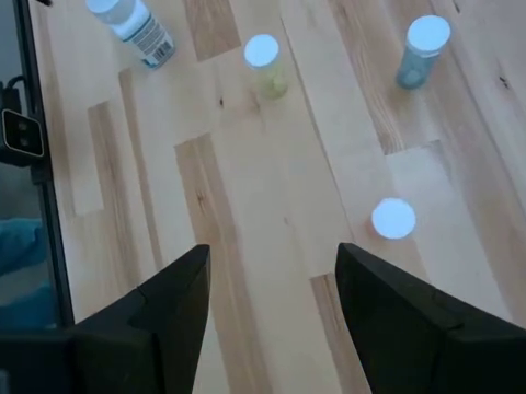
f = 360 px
1. Please indicate whether the small blue bottle at (x=430, y=27) is to the right or left of the gripper jaws in the image.
right
2. Horizontal direction for moving the small white-capped bottle at (x=262, y=50) to the white cap at (x=393, y=218)? (left/right)
right
3. To get to the white cap at (x=393, y=218), does the small white-capped bottle at (x=262, y=50) need to travel up or down in the frame?
down
4. To place the white cap at (x=393, y=218) at the small blue bottle at (x=430, y=27), would a person move it down or up in the picture?
up
